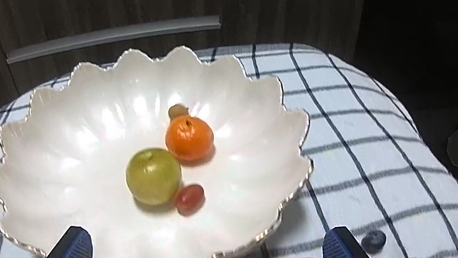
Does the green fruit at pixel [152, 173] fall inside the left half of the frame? Yes
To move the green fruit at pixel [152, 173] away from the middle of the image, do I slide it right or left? Left
